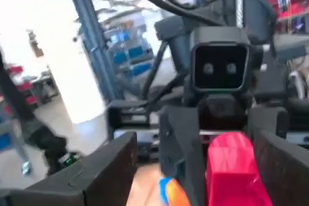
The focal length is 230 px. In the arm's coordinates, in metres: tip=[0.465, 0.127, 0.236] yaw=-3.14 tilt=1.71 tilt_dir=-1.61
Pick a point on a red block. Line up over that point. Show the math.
Red block: pixel (236, 176)
Going straight down, the gripper lands at: (211, 187)
Gap right in the picture ≈ 0.013 m
Gap up in the picture ≈ -0.006 m, after correcting for the viewing angle (in raw pixels, the point is above the landing spot)
Picture right, in the arm's axes = (cos(yaw), sin(yaw)) = (cos(-3.14), sin(-3.14)) = (-1.000, -0.002)
Picture up, in the arm's axes = (-sin(yaw), cos(yaw)) = (0.002, -1.000)
Move = gap right × picture right + gap up × picture up = 0.013 × (-1.000, -0.002) + (-0.006) × (0.002, -1.000) = (-0.013, 0.006) m
Goal = tip + move = (0.465, 0.127) + (-0.013, 0.006) = (0.452, 0.133) m
Distance to move = √((-0.013)² + 0.006²) = 0.014 m
Lined up before moving (within 0.02 m)? 0.014 < 0.02, so yes
